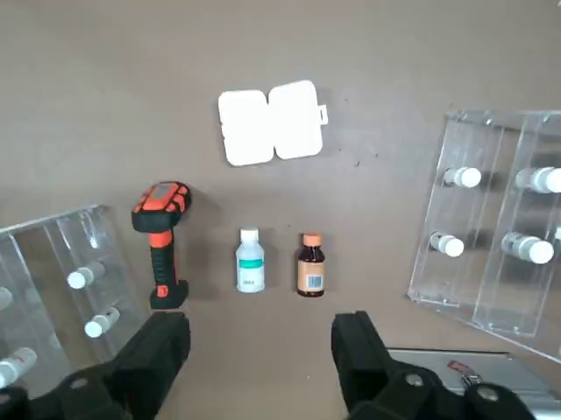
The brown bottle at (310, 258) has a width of 3.9 cm.
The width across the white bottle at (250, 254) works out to 4.2 cm.
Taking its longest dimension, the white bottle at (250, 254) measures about 10.1 cm.
